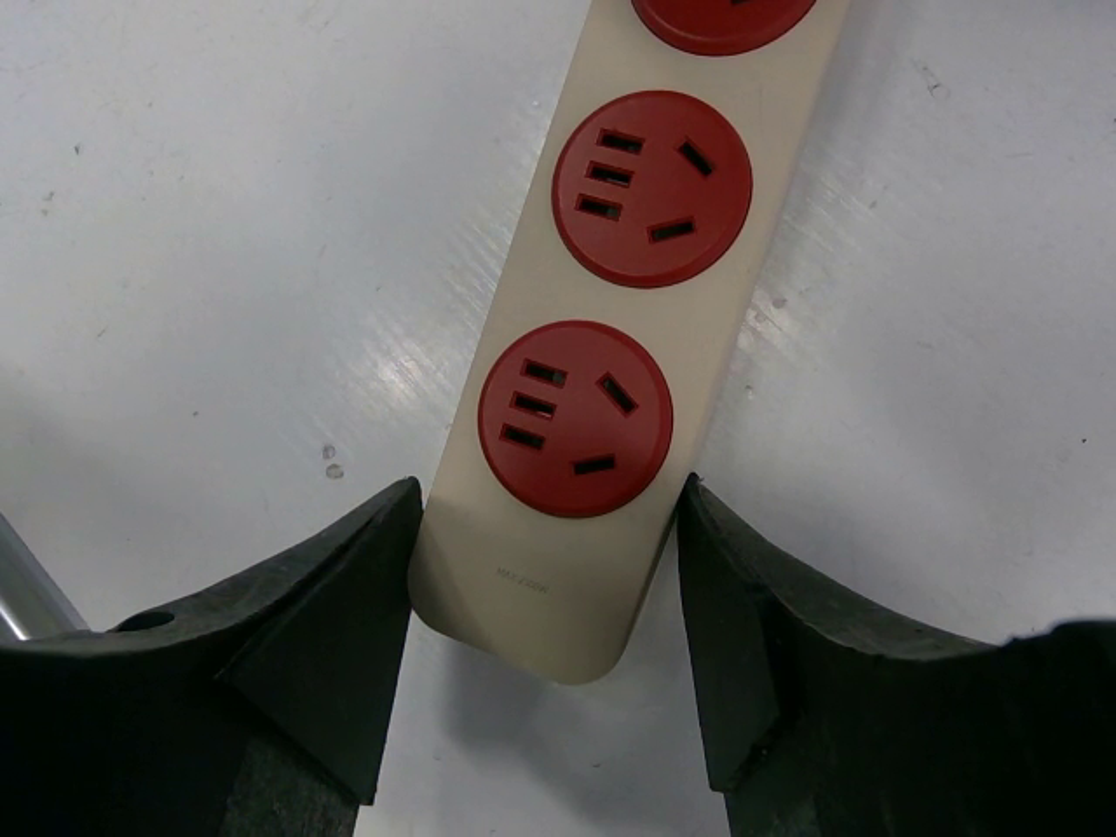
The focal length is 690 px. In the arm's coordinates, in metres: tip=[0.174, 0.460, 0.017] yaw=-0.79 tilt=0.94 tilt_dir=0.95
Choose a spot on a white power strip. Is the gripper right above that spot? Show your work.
White power strip: at (541, 588)
Where the gripper would land: (547, 500)
Offset right in the picture ≈ 0.006 m
Offset up in the picture ≈ -0.014 m
Picture right, in the arm's axes = (cos(yaw), sin(yaw)) = (cos(-0.79), sin(-0.79)) = (0.704, -0.710)
Picture up, in the arm's axes = (-sin(yaw), cos(yaw)) = (0.710, 0.704)
Move = offset right * picture right + offset up * picture up = 0.006 * (0.704, -0.710) + (-0.014) * (0.710, 0.704) = (-0.006, -0.014) m
Target = tip + move = (0.174, 0.460) + (-0.006, -0.014) = (0.168, 0.446) m
Length of the move = sqrt((-0.006)^2 + (-0.014)^2) = 0.015 m
Lined up (within 0.02 m)? 0.015 < 0.02, so yes
